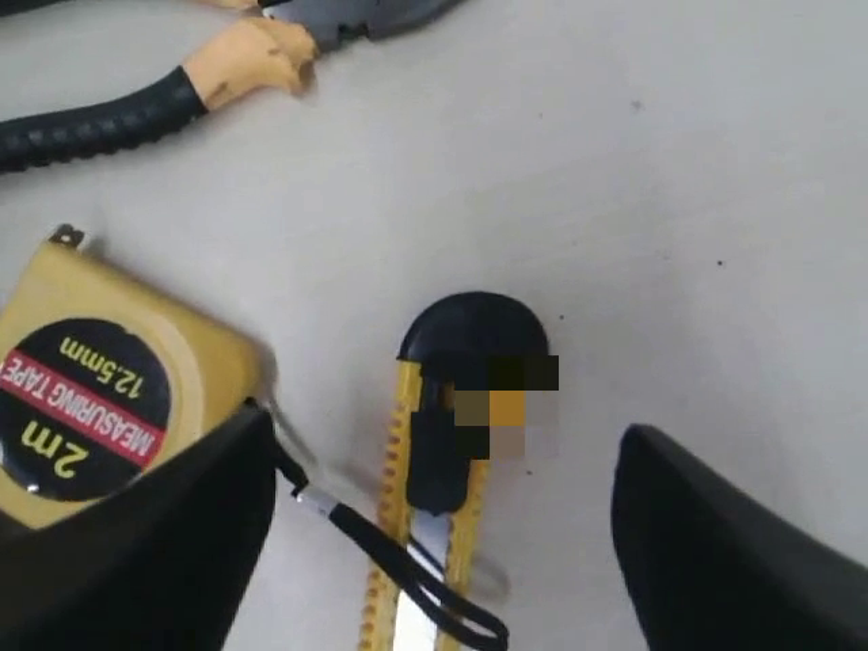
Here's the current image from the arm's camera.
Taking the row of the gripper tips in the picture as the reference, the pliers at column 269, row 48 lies above it.
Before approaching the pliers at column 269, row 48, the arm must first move 42 mm to the left and 73 mm up.
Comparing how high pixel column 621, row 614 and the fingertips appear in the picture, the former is lower.
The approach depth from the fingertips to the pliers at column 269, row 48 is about 81 mm.
